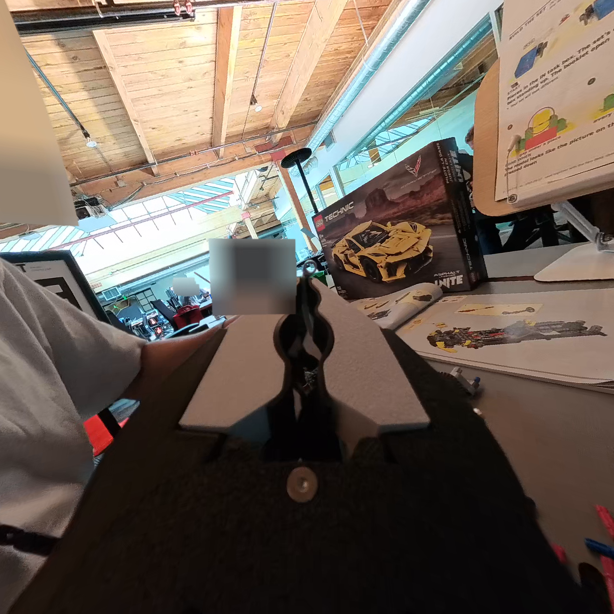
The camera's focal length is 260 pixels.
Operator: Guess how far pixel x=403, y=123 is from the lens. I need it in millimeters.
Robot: about 4405 millimeters
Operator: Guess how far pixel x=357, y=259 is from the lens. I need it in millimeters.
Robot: about 661 millimeters
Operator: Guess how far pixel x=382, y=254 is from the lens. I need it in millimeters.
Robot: about 587 millimeters
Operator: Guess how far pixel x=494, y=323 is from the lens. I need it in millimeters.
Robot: about 331 millimeters
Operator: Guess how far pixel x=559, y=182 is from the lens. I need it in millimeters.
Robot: about 313 millimeters
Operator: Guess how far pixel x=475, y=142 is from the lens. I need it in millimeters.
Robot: about 430 millimeters
